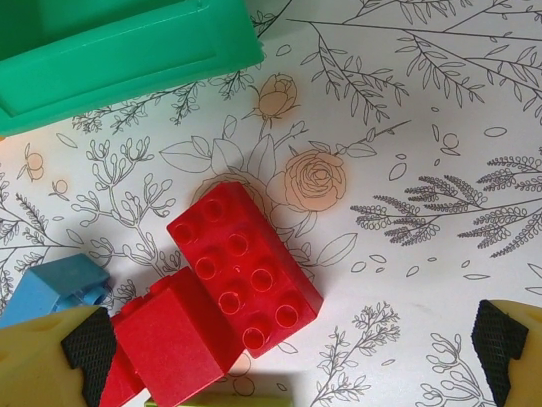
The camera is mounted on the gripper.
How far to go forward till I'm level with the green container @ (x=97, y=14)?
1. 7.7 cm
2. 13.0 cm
2
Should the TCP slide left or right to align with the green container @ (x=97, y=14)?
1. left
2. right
1
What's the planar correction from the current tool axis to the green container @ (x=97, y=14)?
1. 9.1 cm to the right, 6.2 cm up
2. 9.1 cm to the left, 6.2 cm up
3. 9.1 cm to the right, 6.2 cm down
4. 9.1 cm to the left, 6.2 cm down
2
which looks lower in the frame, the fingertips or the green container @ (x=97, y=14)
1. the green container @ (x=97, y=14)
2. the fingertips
2
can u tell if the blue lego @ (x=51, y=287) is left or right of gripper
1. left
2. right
1
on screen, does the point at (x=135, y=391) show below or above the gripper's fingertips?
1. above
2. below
2
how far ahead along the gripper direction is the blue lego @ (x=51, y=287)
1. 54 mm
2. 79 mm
1
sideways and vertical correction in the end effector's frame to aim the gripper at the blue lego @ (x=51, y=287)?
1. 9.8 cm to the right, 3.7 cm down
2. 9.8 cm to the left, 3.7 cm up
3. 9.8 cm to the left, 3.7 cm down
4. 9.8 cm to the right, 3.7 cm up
3
